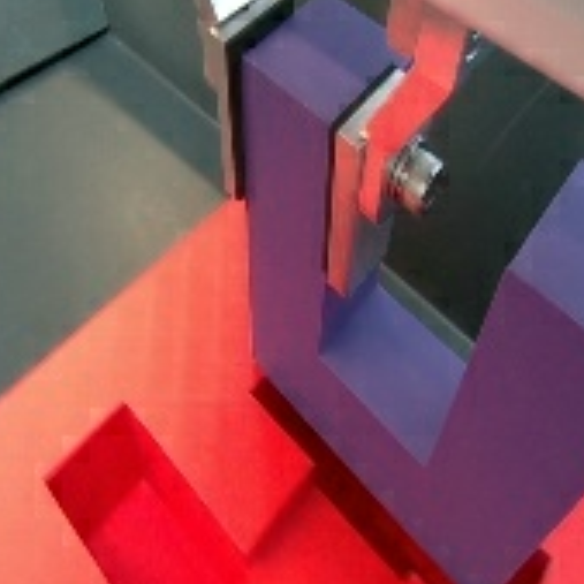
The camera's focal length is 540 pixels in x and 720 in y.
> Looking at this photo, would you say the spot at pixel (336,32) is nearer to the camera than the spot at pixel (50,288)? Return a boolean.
true
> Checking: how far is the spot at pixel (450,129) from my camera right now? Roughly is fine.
approx. 269 mm
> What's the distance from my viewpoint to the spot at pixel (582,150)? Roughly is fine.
approx. 235 mm
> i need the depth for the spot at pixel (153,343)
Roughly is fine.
approx. 207 mm
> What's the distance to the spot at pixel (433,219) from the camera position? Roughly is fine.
approx. 284 mm
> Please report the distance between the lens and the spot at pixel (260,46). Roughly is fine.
approx. 132 mm
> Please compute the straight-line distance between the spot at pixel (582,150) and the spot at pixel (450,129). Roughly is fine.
approx. 59 mm
